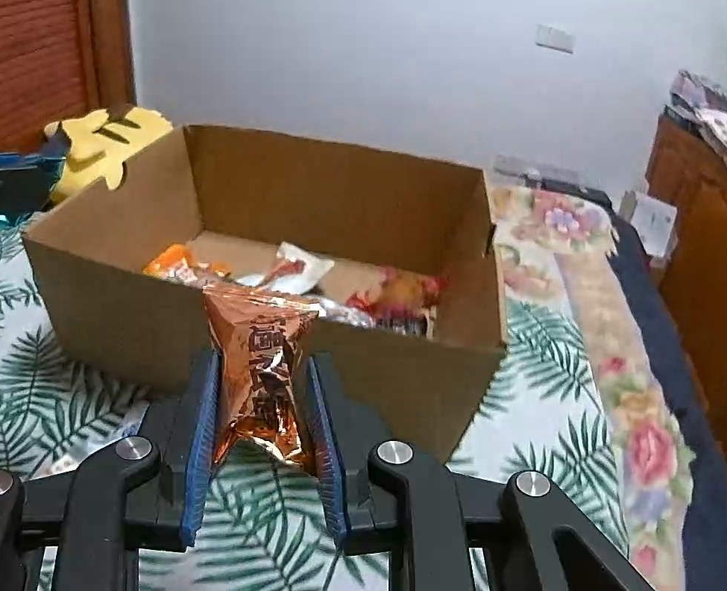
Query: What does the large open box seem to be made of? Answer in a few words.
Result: Brown cardboard
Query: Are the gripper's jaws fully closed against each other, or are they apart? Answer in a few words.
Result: Apart, with a packet between them
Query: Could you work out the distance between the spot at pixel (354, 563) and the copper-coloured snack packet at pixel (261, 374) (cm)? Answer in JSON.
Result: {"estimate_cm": 19.0}
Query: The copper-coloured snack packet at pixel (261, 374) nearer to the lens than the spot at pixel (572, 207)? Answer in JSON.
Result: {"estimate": true}
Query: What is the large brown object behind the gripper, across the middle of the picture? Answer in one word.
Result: Box
